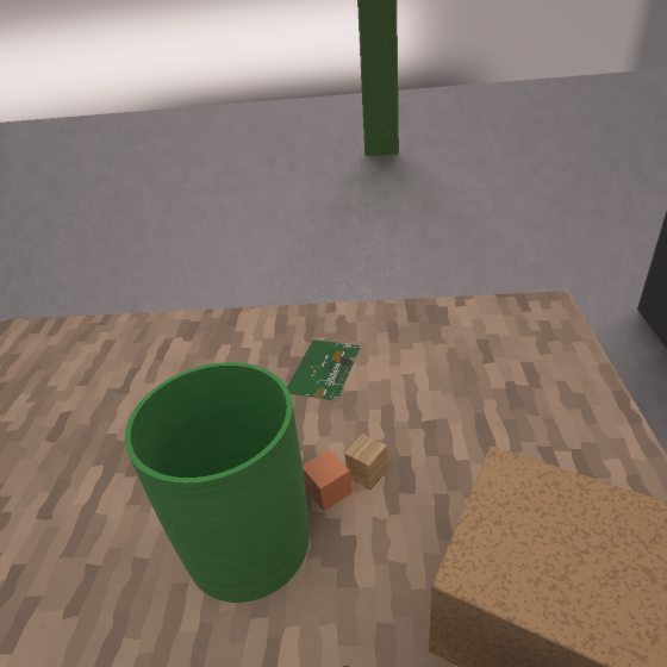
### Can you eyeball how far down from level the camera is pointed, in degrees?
About 36°

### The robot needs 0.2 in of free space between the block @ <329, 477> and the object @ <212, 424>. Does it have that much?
Yep

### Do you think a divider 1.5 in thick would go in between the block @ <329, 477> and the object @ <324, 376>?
Yep

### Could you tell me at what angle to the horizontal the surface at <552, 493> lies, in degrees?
About 0°

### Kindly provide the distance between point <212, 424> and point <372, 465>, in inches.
About 4.9 in

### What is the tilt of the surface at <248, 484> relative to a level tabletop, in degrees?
About 90°

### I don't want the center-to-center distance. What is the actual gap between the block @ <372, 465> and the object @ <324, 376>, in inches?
About 3.0 in

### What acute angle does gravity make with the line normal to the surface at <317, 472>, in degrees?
About 1°

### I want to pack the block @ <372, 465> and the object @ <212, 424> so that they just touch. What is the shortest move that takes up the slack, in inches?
About 1.7 in

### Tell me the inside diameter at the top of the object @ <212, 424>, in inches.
About 3.6 in

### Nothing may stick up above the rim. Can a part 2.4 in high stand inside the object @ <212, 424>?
Yep

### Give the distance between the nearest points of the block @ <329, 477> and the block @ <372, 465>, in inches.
About 0.2 in

